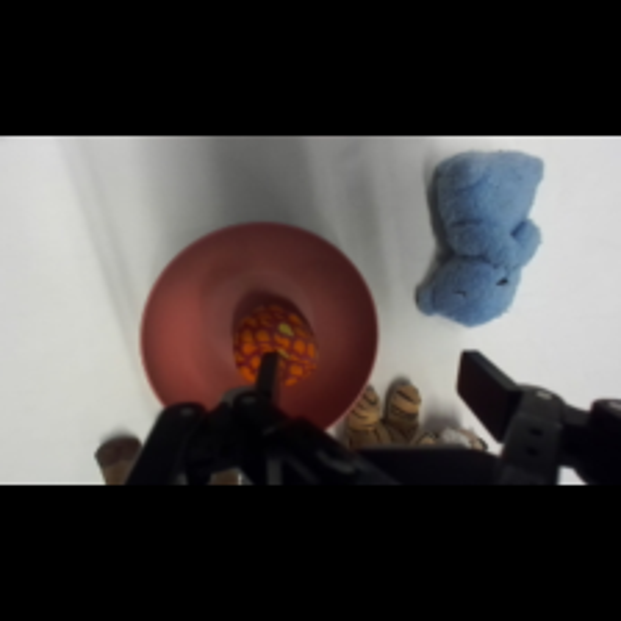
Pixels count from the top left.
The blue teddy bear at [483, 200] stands 7 centimetres high.
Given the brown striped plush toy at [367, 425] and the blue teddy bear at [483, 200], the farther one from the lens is the brown striped plush toy.
